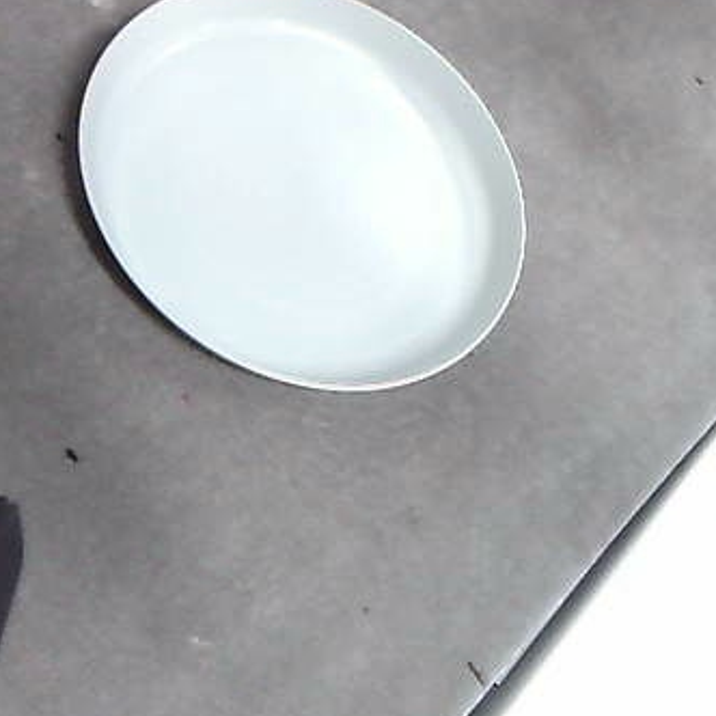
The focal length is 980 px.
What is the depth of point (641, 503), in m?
0.412
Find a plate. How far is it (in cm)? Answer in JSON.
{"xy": [300, 184], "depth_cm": 40.3}
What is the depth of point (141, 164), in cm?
37.4
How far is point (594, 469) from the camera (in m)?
0.409
